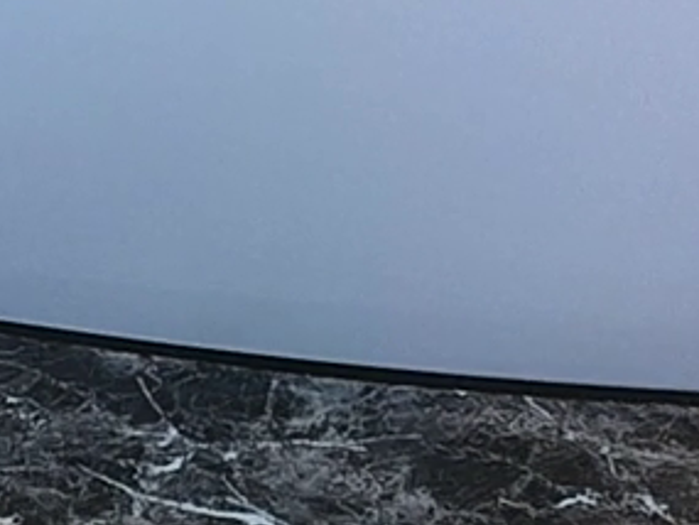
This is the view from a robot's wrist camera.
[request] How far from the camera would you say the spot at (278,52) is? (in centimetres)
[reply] 50.1cm.
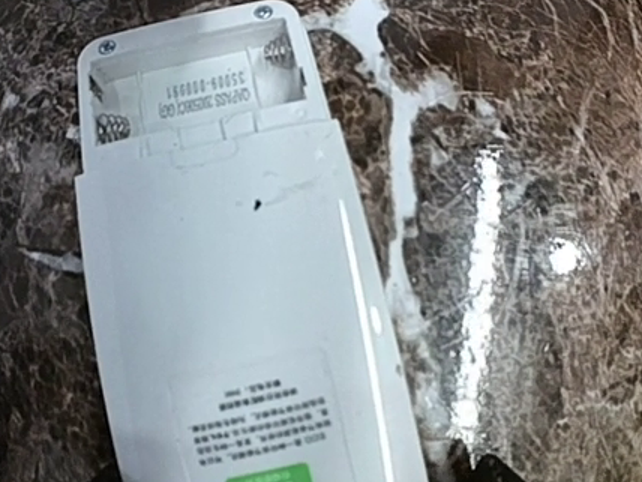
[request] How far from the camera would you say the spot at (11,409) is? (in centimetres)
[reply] 9.8cm.
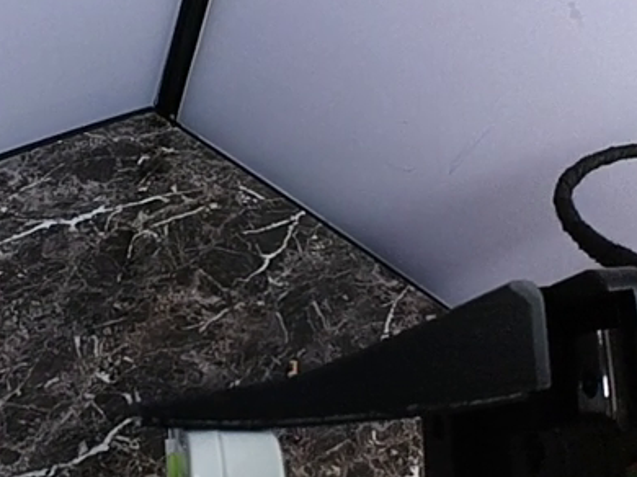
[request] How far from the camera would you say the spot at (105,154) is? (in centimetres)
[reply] 70.0cm.
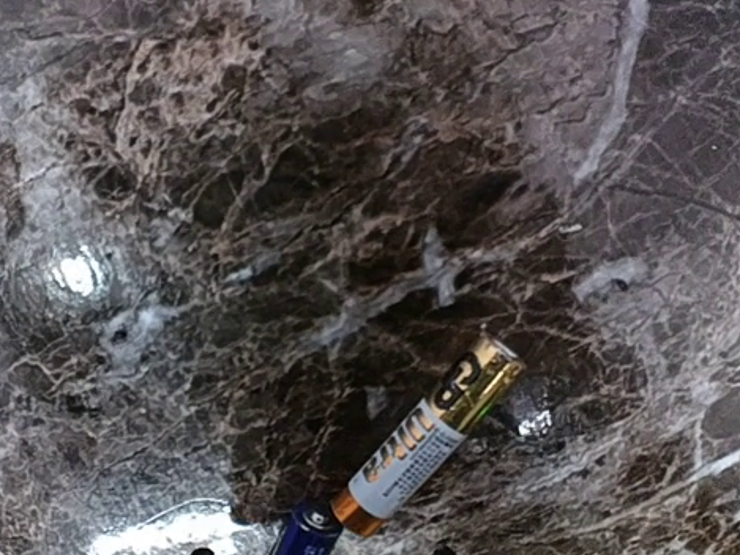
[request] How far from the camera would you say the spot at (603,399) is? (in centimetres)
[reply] 9.6cm.
